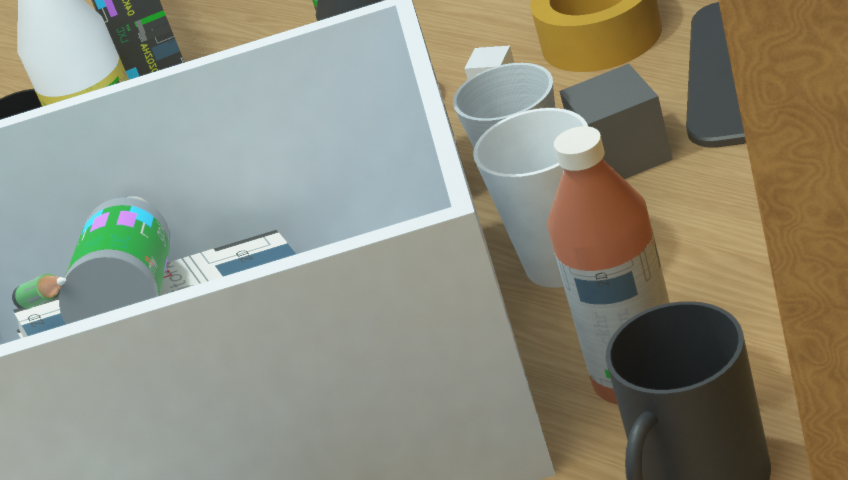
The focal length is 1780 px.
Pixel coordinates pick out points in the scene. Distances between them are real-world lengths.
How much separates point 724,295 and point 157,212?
0.414 metres

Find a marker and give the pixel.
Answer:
(37,291)

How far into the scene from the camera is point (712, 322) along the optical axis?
1.109 meters

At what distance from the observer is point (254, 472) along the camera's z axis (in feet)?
3.752

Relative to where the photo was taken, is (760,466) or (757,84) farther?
(760,466)

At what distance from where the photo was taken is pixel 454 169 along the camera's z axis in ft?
3.604

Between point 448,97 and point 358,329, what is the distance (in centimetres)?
55.0

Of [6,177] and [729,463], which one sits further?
[6,177]

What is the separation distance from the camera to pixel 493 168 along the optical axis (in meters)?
1.332

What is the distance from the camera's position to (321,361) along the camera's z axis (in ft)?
3.614

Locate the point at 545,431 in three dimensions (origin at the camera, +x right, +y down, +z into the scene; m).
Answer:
(0.083, 0.131, 1.216)

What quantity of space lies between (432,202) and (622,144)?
0.159 meters

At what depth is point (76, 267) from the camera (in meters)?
1.169

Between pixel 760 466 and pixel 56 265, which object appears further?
pixel 56 265

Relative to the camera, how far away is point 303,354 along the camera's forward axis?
1.097 metres

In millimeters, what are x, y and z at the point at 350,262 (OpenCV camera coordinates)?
(-44, 13, 1064)

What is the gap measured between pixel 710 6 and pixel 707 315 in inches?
21.78

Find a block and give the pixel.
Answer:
(622, 119)

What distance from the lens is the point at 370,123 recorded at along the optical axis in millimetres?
1346
